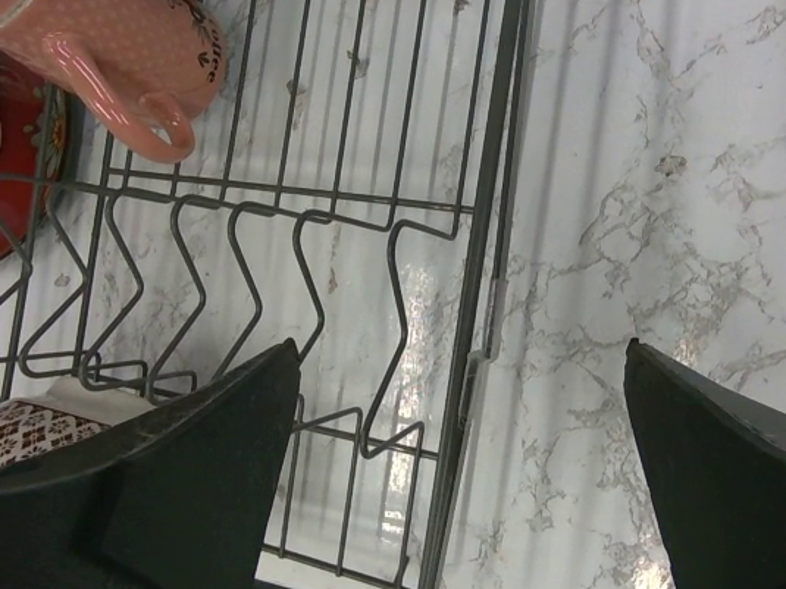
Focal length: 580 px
my fingertips and the pink mug at (118, 41): how far apart?
about 19.6 cm
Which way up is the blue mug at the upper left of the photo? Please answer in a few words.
The mug is pink, not blue.
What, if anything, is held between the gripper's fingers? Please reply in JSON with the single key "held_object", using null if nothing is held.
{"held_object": null}
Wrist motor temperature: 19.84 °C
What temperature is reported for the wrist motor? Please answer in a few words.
19.84 °C
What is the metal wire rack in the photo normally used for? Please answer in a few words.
Holding and drying dishes
